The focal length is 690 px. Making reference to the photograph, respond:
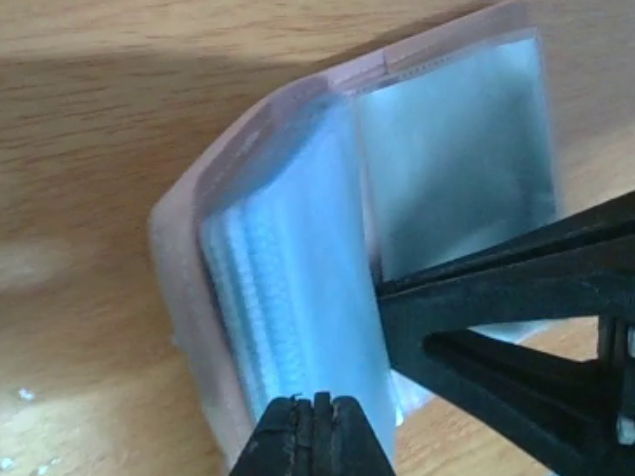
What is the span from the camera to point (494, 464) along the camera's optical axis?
246 millimetres

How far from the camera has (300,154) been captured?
0.128 metres

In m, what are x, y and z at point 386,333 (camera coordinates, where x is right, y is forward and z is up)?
(0.017, 0.173, -0.024)

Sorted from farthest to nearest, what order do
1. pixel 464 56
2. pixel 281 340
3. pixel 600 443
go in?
pixel 464 56
pixel 600 443
pixel 281 340

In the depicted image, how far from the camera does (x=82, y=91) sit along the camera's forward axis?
0.416ft

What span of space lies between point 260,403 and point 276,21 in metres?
0.084

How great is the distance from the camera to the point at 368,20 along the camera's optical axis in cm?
16.8

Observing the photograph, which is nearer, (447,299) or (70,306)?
(70,306)

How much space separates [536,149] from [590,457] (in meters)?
0.087

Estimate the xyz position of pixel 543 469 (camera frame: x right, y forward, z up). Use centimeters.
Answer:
(8.7, 26.9, -8.9)

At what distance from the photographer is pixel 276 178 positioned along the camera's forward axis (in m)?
0.112

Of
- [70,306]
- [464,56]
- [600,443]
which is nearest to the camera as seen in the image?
[70,306]

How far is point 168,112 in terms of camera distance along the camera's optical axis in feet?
0.456

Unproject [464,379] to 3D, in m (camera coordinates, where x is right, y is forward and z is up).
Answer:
(0.036, 0.168, -0.034)

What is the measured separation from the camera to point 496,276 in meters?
0.159

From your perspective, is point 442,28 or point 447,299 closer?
point 447,299

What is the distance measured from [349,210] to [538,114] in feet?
0.251

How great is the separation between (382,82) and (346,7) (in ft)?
0.067

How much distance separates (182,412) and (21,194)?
0.203ft

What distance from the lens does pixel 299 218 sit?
0.392 ft

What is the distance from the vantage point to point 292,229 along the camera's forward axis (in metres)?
0.115

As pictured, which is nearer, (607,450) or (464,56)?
(607,450)

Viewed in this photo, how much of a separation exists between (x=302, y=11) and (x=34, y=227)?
0.076 meters
